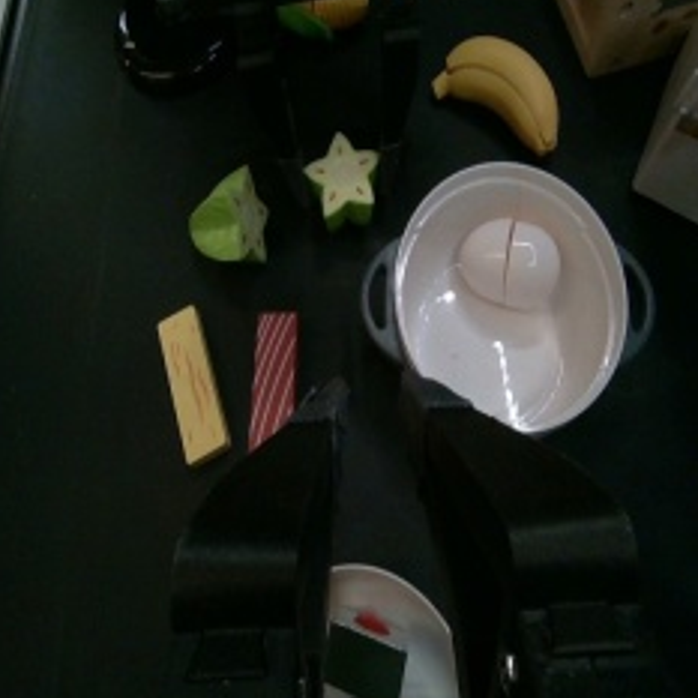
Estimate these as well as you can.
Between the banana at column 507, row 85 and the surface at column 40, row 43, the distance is 38.3 centimetres.
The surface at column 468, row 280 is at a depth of 27.5 centimetres.
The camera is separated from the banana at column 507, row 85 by 30.4 centimetres.
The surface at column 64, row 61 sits 38.5 centimetres from the camera.
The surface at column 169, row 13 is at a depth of 35.0 centimetres.
